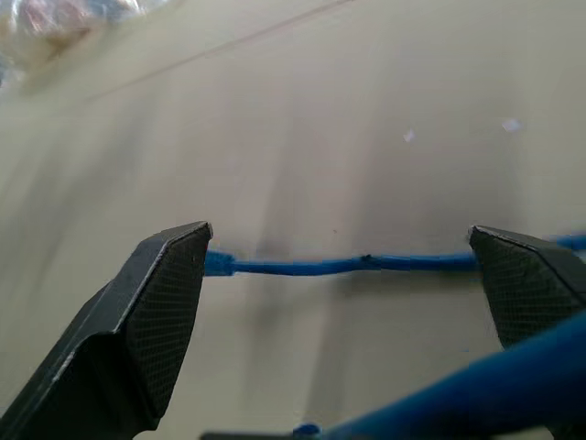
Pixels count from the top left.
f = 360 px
lens-to-pixel (188, 266) distance = 3 inches.
distance from pixel (102, 353) to pixel (188, 266) = 1 inch.
pixel (102, 353) camera range = 2 inches.
camera depth of pixel (506, 304) = 3 inches.
